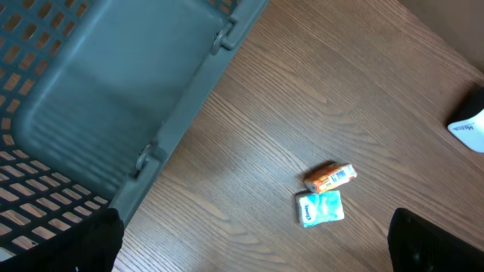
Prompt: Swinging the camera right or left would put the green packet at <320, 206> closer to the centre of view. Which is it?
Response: right

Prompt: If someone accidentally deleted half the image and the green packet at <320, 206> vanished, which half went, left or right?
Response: right

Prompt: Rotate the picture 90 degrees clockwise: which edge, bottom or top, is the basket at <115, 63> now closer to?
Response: top

